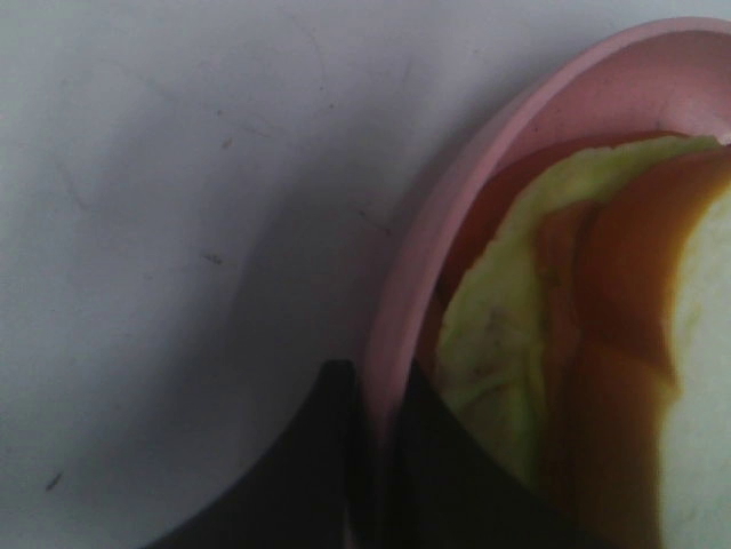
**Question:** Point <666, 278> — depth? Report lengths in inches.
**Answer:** Looks like 4.3 inches.

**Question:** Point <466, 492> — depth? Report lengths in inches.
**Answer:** Looks like 2.8 inches.

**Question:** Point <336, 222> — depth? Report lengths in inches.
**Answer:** Looks like 5.7 inches.

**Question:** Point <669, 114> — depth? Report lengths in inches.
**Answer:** Looks like 6.1 inches.

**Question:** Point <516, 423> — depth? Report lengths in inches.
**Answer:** Looks like 4.8 inches.

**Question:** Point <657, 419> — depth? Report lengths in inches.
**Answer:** Looks like 4.2 inches.

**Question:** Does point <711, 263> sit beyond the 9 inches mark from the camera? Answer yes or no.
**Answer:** no

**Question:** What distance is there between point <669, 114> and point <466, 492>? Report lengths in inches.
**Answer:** My estimate is 5.1 inches.

